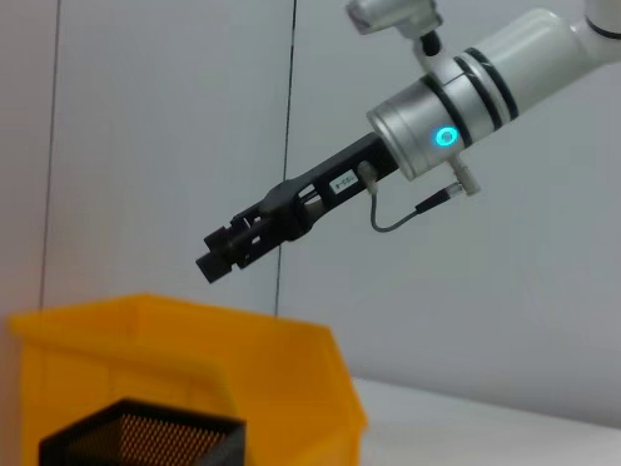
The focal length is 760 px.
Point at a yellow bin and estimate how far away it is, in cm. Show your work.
Position in the image: (273, 372)
Opposite edges: (21, 380), (351, 380)
Apparent size = 351 − 21 = 330 px
Actual size ≈ 22.8 cm
Distance = focal length × actual size ÷ apparent size = 760 × 22.8 ÷ 330 = 52.5 cm
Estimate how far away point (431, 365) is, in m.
0.846
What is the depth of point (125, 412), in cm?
39.7
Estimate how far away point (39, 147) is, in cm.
57.6
